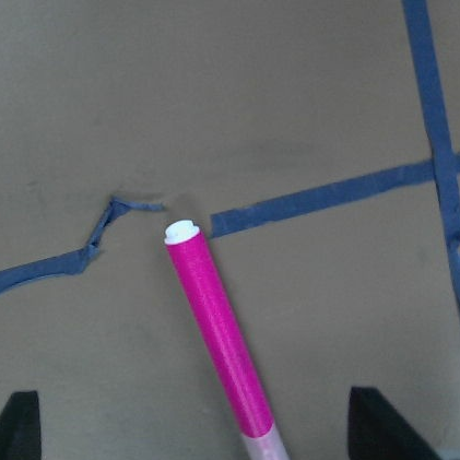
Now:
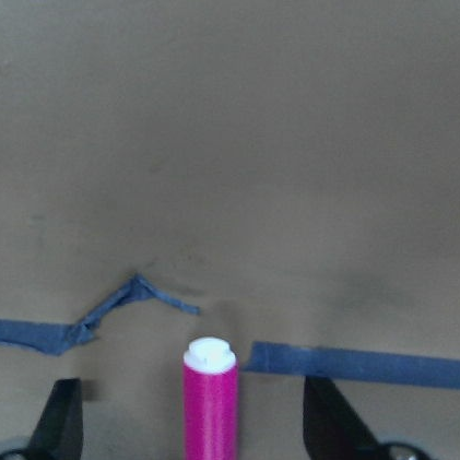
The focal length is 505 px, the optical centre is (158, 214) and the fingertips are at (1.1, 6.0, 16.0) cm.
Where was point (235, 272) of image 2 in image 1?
[178, 172]
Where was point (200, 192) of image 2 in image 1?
[132, 127]
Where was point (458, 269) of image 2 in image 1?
[331, 114]
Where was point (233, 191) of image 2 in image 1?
[154, 118]
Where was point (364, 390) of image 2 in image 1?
[303, 221]
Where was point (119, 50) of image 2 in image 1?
[43, 52]
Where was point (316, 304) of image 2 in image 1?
[244, 173]
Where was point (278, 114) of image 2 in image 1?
[163, 55]
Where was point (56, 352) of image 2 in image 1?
[79, 270]
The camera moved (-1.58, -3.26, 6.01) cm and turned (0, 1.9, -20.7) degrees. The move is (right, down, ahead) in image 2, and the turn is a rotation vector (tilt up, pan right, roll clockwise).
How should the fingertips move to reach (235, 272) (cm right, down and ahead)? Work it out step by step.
Match in image 1: (178, 172)
Lens distortion: small
Without the rotation = (178, 172) rotated by (0, -1.9, 20.7) degrees = (175, 179)
Shift in y = 179 - 272 = -93 px
Pixels from centre = 179 - 214 = -35 px
Depth = (focal length × move down - pixels from centre × move ahead) / shift = (505 × (-3.26) - (-35) × 6.01) / (-93) = (-1646.3 - (-210.35)) / (-93) = -1435.95 / (-93) = 15.4 cm
Right of the camera = (x - centre x) × depth / focal length = (235 - 158) × 15.4 / 505 = 2.3 cm
Down from the camera = (y - centre y) × depth / focal length = (272 - 214) × 15.4 / 505 = 1.8 cm
From the fingertips = (right, down, depth) - fingertips = (2.3, 1.8, 15.4) - (1.1, 6.0, 16.0) = (1.2, -4.2, -0.6) cm
Is that point where the fingertips would close? no
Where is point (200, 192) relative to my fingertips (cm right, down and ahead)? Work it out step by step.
Match in image 1: (132, 127)
Lens distortion: small
Without the rotation = (132, 127) rotated by (0, -1.9, 20.7) degrees = (148, 120)
Shift in y = 120 - 192 = -72 px
Pixels from centre = 120 - 214 = -94 px
Depth = (focal length × move down - pixels from centre × move ahead) / shift = (505 × (-3.26) - (-94) × 6.01) / (-72) = (-1646.3 - (-564.94)) / (-72) = -1081.36 / (-72) = 15.0 cm
Right of the camera = (x - centre x) × depth / focal length = (200 - 158) × 15.0 / 505 = 1.2 cm
Down from the camera = (y - centre y) × depth / focal length = (192 - 214) × 15.0 / 505 = -0.7 cm
From the fingertips = (right, down, depth) - fingertips = (1.2, -0.7, 15.0) - (1.1, 6.0, 16.0) = (0.1, -6.7, -1.0) cm
Is that point where the fingertips would close? no
